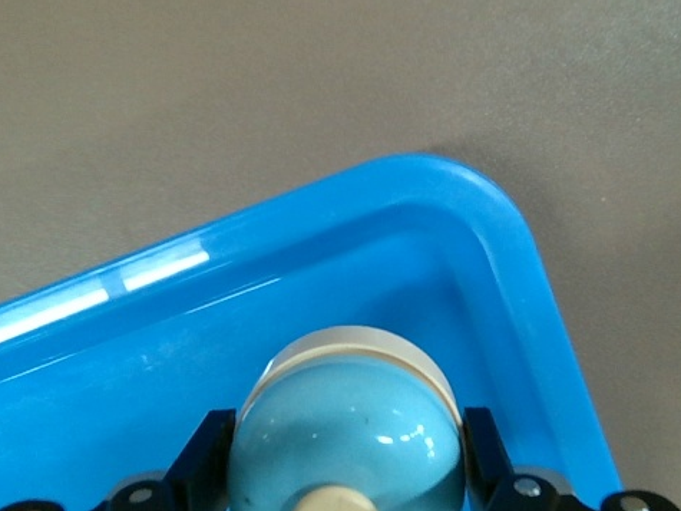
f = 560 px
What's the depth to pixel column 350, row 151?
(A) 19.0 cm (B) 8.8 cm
A
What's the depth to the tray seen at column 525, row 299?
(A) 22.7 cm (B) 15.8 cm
B
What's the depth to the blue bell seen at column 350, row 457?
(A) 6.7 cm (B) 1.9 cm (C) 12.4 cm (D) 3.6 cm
C
